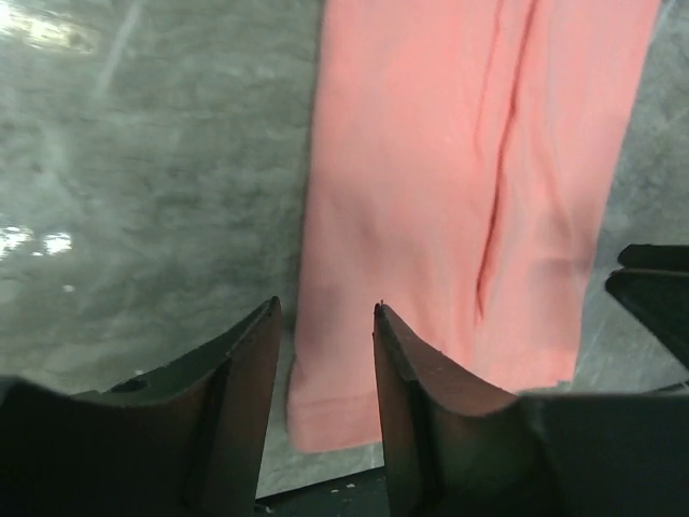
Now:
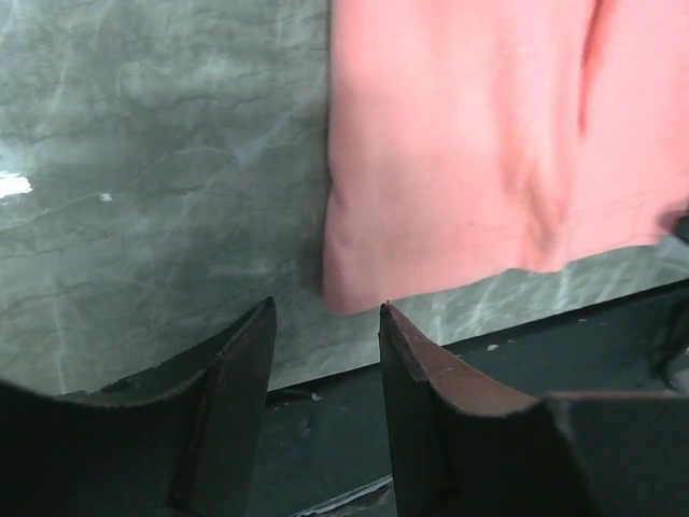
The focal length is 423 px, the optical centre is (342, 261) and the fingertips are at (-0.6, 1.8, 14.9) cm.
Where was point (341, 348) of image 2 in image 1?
[293, 471]
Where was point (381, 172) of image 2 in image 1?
[334, 356]
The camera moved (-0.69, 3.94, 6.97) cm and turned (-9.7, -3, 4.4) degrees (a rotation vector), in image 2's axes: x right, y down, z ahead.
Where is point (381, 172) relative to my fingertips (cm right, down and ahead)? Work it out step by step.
Match in image 1: (334, 356)
Lens distortion: small
Without the rotation = (334, 356) rotated by (9.7, 3, -4.4) degrees = (361, 282)
Disparity in y = 282 - 172 = 110 px
Pixels from centre = 282 - 261 = 21 px
Depth = (focal length × move down - pixels from centre × move ahead) / disparity = (423 × 3.94 - 21 × 6.97) / 110 = (1666.62 - 146.37) / 110 = 1520.25 / 110 = 13.8 cm
Right of the camera = (x - centre x) × depth / focal length = (381 - 342) × 13.8 / 423 = 1.3 cm
Down from the camera = (y - centre y) × depth / focal length = (172 - 261) × 13.8 / 423 = -2.9 cm
Offset = (right, down, depth) - fingertips = (1.3, -2.9, 13.8) - (-0.6, 1.8, 14.9) = (1.9, -4.7, -1.1) cm
Would the fingertips close on that exact spot? no
